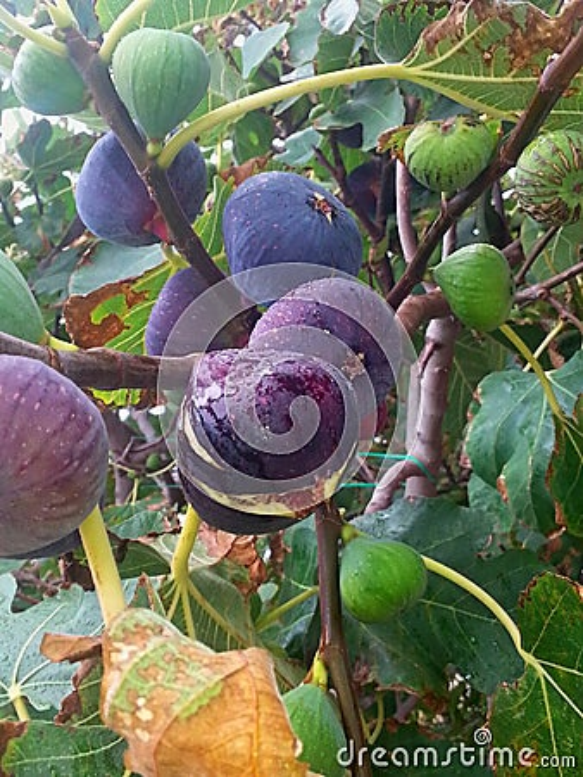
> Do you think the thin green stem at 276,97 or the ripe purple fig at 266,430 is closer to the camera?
The thin green stem at 276,97 and the ripe purple fig at 266,430 differ in depth, and the closer of them is the ripe purple fig.
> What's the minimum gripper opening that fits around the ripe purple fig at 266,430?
Measured across, the ripe purple fig at 266,430 comes to 49 mm.
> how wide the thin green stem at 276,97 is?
The thin green stem at 276,97 measures 4 mm across.
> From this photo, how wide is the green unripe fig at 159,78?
The span of the green unripe fig at 159,78 from edge to edge is 29 mm.
